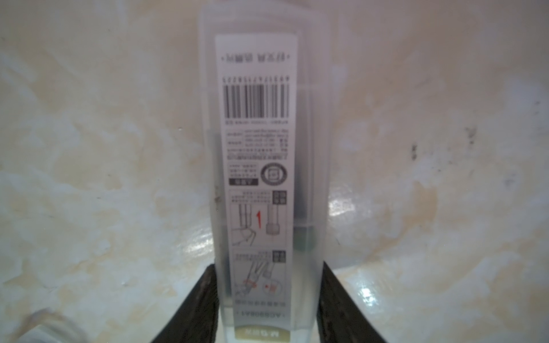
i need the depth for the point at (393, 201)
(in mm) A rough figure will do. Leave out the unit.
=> 92
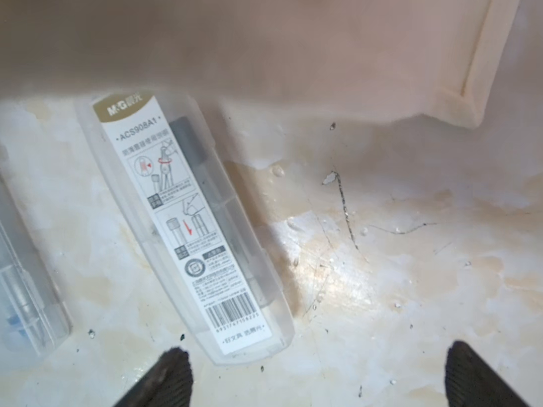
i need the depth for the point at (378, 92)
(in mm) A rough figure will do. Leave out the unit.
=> 131
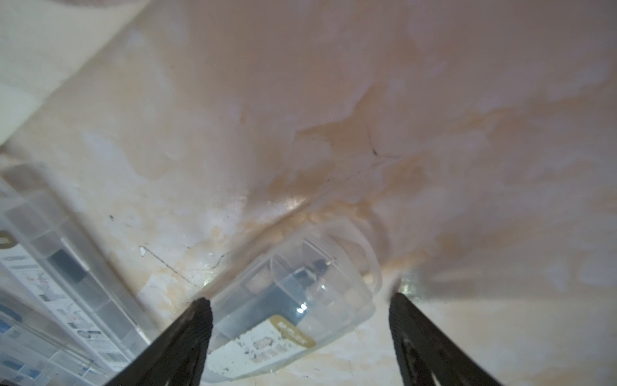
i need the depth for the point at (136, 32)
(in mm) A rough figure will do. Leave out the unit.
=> 67
